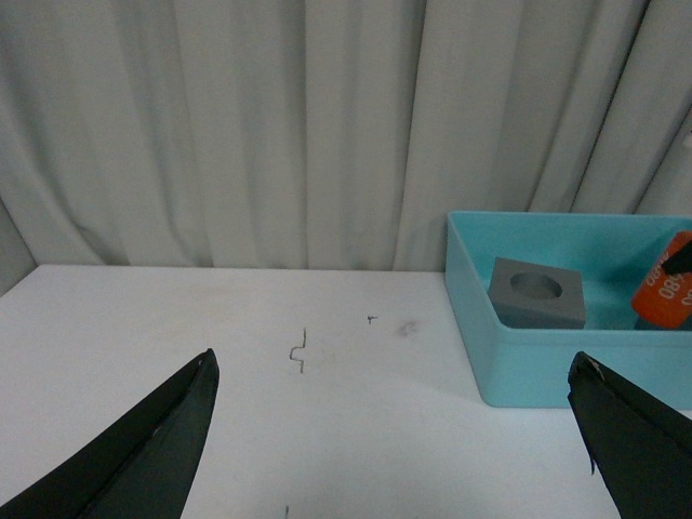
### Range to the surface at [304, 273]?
about 0.606m

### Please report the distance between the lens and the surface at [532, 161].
about 0.523m

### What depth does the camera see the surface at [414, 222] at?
about 0.558m

